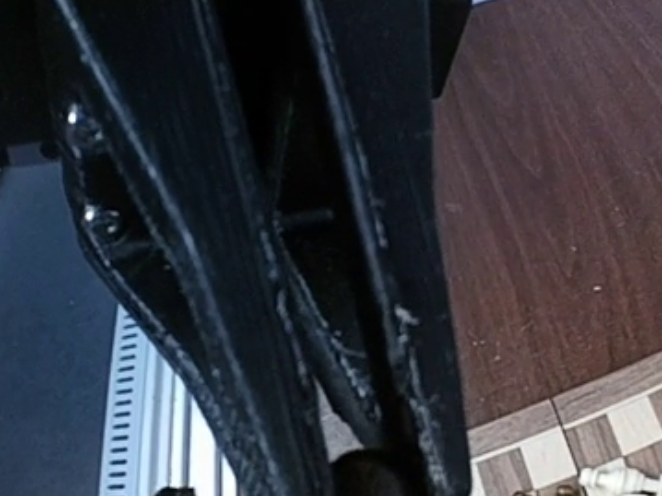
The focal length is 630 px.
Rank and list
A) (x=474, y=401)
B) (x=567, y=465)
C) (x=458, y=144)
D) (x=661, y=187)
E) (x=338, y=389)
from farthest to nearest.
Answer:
1. (x=458, y=144)
2. (x=661, y=187)
3. (x=474, y=401)
4. (x=567, y=465)
5. (x=338, y=389)

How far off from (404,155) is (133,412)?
499mm

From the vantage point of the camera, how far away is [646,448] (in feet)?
1.127

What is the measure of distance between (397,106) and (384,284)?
22mm

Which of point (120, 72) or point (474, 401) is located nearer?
point (120, 72)

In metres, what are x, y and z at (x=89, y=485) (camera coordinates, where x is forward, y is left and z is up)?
(0.484, 0.202, -0.208)

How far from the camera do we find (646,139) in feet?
1.584

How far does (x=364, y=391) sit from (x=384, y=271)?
0.022 metres

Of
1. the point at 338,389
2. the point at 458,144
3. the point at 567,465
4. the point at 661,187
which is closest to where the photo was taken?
the point at 338,389

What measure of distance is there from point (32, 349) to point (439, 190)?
431 millimetres

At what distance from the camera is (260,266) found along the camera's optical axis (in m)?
0.063

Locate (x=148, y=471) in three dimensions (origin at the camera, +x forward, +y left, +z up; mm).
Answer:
(474, 145, -184)

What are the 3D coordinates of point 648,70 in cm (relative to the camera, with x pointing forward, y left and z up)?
(51.9, -29.9, 15.7)

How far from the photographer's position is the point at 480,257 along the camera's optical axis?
0.485 metres

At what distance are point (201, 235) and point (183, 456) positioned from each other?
458 millimetres

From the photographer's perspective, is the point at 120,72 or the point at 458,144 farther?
the point at 458,144

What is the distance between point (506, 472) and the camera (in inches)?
14.51

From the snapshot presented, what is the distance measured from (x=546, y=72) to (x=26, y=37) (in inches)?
21.78

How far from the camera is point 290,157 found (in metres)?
0.102

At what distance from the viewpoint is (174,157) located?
0.207 ft

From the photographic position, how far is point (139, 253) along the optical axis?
0.098 m

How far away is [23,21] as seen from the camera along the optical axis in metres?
0.082

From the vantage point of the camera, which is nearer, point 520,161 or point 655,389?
point 655,389
